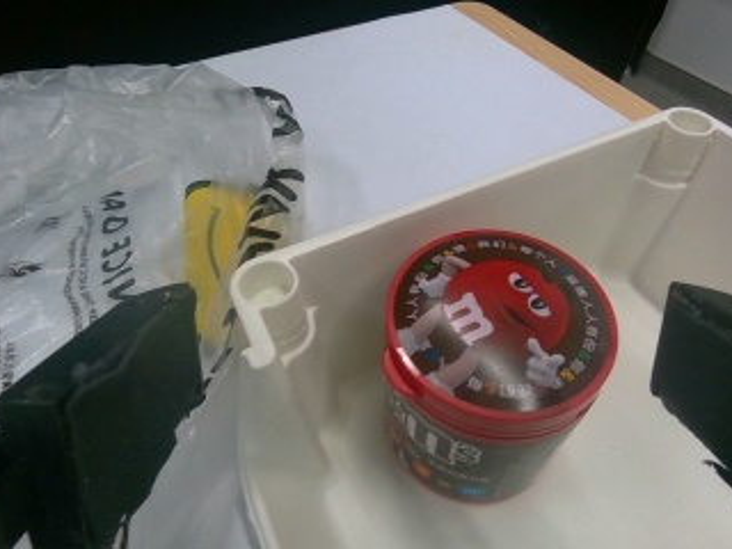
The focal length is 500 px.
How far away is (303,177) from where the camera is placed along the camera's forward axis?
233mm

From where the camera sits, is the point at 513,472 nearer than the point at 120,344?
No

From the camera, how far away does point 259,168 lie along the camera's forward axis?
24.8 centimetres

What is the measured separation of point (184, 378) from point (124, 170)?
0.223 meters

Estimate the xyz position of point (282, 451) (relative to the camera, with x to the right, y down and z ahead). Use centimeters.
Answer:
(-2.5, 5.4, 15.3)

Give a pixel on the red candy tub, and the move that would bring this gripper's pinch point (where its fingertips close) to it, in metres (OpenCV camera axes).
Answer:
(495, 353), offset (0.021, 0.014, 0.015)

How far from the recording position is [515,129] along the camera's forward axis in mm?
323

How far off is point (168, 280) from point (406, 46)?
10.95 inches

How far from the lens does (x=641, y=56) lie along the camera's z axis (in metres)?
1.521

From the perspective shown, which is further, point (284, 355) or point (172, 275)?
point (172, 275)

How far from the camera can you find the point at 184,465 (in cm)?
18.2

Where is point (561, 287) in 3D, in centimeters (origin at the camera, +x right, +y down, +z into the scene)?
(5.6, 0.4, 14.1)

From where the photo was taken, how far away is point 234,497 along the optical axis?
0.179 metres

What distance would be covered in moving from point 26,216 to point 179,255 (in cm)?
7.6

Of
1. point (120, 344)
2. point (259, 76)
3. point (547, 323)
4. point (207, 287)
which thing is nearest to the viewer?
point (120, 344)

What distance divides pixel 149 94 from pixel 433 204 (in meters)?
0.188

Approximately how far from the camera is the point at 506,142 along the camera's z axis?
1.030 ft

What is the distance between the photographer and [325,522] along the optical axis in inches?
6.77
